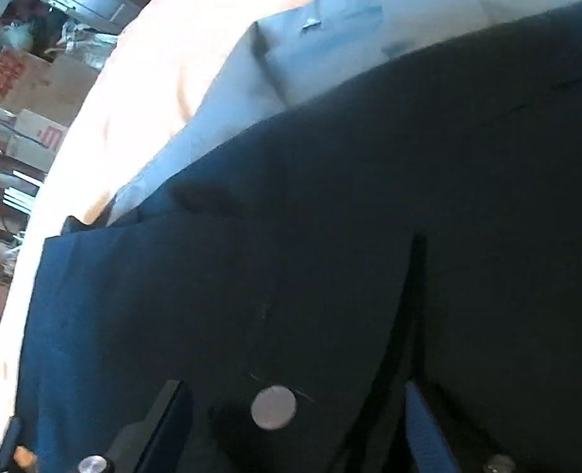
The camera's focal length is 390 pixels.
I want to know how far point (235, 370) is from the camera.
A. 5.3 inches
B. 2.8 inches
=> A
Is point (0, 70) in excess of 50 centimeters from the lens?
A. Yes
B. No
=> A
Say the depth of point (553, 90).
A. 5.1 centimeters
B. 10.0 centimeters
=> B
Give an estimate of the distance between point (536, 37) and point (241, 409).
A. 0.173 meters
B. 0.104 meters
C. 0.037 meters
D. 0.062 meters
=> A
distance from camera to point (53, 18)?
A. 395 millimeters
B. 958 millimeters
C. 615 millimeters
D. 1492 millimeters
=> D
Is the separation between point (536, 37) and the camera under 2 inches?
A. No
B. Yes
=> A
